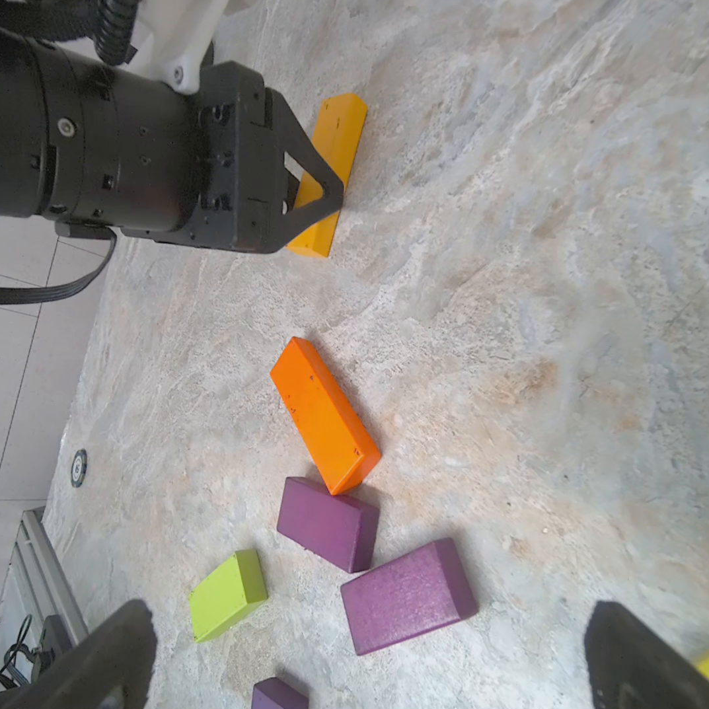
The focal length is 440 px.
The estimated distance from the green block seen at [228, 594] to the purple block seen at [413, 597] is 0.140 m.
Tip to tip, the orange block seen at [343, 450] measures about 0.091 m.
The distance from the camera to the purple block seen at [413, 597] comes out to 0.189 m.
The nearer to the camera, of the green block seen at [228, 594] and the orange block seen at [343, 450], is the orange block.
